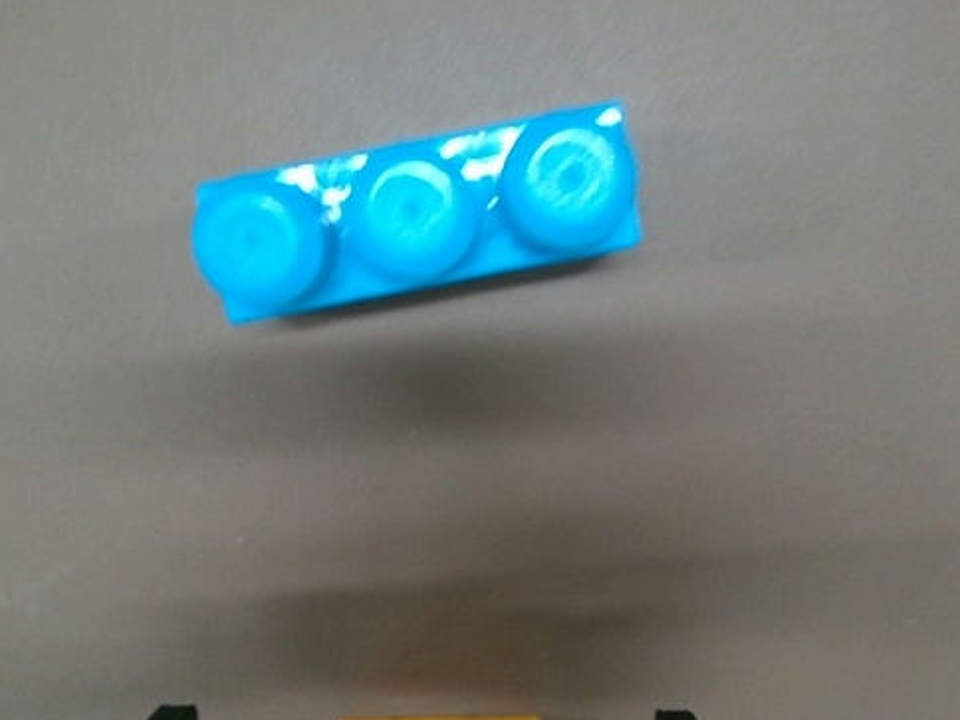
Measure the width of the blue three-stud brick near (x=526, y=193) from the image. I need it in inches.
Looks like 1.2 inches.

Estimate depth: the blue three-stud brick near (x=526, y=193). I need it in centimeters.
Maybe 15.4 centimeters.

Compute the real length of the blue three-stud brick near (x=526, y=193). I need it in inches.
close to 3.5 inches

